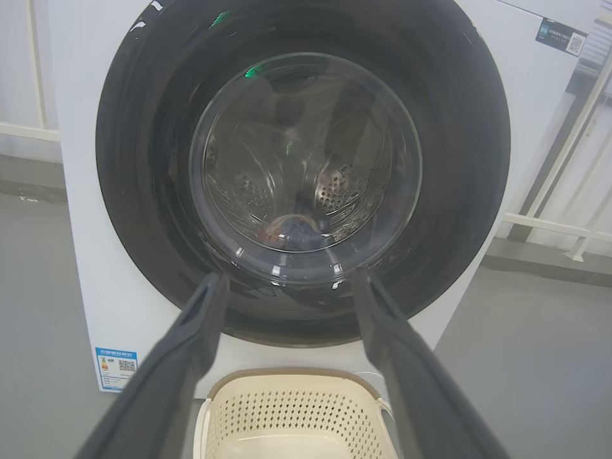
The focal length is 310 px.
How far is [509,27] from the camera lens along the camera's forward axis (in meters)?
0.325

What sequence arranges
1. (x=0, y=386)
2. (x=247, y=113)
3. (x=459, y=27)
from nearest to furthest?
(x=459, y=27) → (x=247, y=113) → (x=0, y=386)

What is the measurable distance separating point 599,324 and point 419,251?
114.6 centimetres

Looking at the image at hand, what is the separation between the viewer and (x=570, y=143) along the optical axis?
1.150 metres

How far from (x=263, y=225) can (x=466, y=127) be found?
276 mm

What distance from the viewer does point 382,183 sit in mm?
415

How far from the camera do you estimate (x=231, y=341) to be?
0.495 metres

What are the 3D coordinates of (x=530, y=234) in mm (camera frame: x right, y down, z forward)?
(1011, 25, 1422)

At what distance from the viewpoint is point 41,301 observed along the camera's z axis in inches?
27.21

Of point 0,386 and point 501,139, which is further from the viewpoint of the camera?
point 0,386

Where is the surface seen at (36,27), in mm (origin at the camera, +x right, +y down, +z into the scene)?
(-741, -558, 789)

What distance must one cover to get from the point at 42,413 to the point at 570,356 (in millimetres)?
1269

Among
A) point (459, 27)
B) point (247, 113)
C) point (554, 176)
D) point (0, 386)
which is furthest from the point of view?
point (554, 176)

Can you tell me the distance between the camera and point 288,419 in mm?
549

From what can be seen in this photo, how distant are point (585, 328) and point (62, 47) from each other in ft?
4.885

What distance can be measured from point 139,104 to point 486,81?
13.70 inches

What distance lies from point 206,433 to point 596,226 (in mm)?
1660

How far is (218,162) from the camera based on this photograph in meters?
0.387

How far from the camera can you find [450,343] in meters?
0.854

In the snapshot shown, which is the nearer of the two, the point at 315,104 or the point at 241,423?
the point at 315,104

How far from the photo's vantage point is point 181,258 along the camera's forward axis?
389 millimetres

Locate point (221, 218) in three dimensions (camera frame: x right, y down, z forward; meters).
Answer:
(-0.113, -0.014, 0.417)
